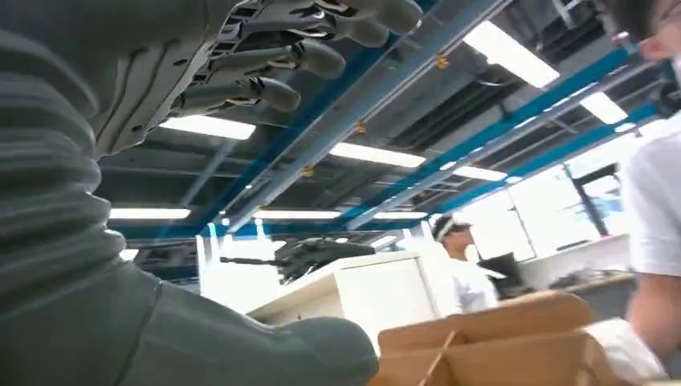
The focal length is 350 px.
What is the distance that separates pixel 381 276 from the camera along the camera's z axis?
0.615 meters

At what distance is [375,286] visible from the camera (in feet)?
1.960
